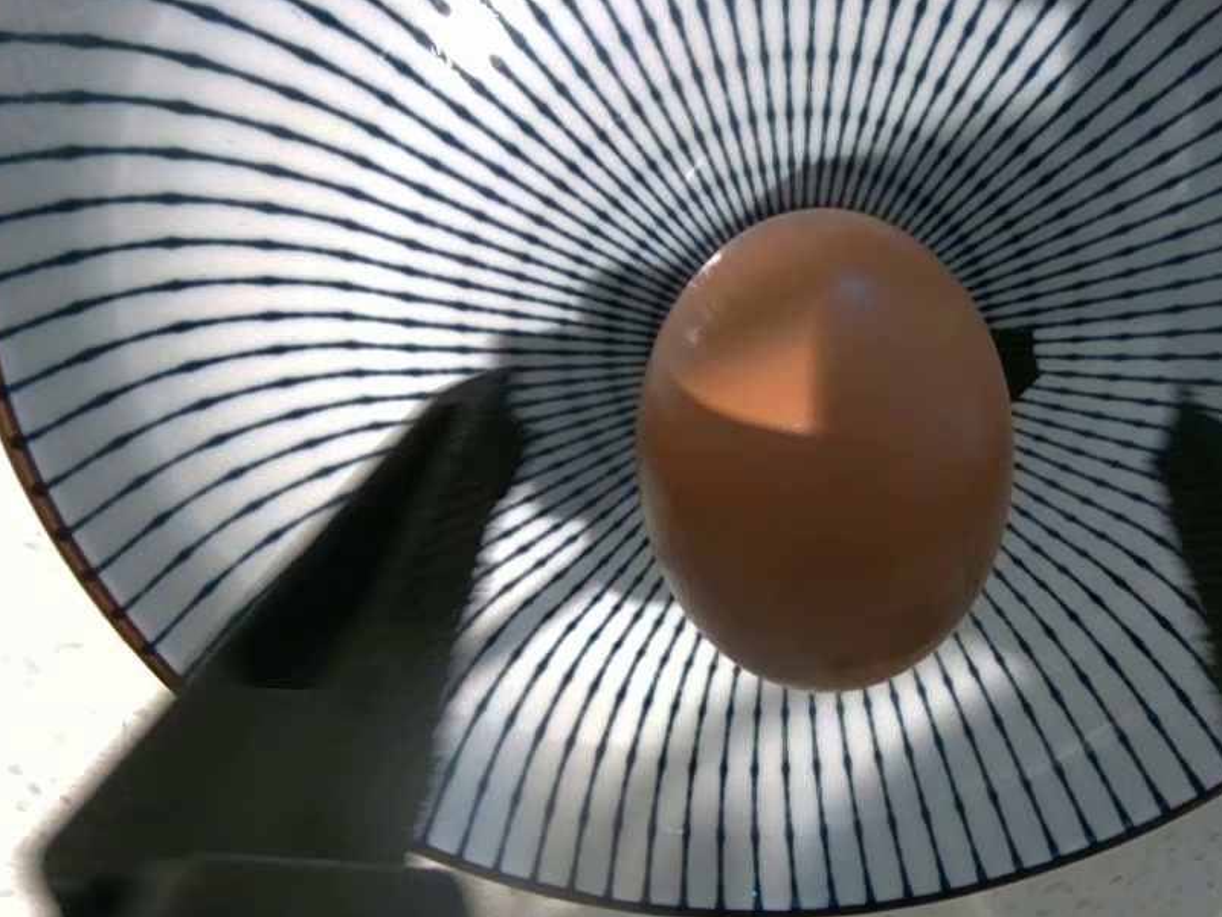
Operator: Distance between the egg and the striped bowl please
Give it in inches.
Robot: ~2.9 in
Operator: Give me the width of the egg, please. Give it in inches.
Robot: The egg: about 1.6 in.
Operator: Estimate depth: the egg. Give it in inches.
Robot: 3.8 in, roughly.
